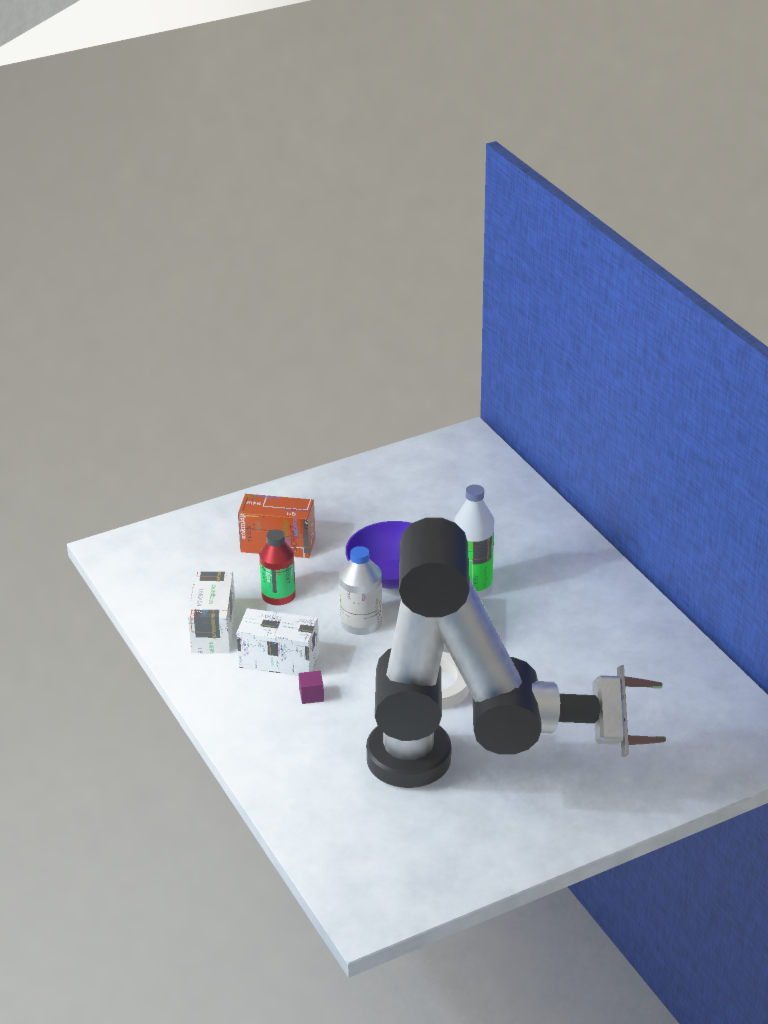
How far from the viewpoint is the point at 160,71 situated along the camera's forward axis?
7315mm

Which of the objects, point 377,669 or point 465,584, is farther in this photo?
point 377,669

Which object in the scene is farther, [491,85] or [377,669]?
[491,85]

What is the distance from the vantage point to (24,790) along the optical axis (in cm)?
429.1

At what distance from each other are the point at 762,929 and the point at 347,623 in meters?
0.88

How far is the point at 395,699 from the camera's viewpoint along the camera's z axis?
9.397 feet

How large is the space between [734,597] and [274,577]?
2.444ft

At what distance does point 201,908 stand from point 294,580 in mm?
1008

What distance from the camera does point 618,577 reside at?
3359 millimetres

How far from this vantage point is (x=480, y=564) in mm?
3277

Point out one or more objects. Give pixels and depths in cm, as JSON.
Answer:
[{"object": "box", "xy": [212, 612], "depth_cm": 317.4}]

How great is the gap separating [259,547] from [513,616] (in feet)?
1.51

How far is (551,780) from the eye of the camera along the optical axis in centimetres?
296.7

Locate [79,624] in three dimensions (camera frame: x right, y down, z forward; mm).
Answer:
(-725, 268, 4742)

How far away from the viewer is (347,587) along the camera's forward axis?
3195 mm

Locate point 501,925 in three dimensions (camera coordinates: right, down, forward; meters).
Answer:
(0.234, 0.823, 3.967)

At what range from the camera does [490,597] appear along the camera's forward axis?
332.0cm

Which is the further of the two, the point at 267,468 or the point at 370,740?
the point at 267,468
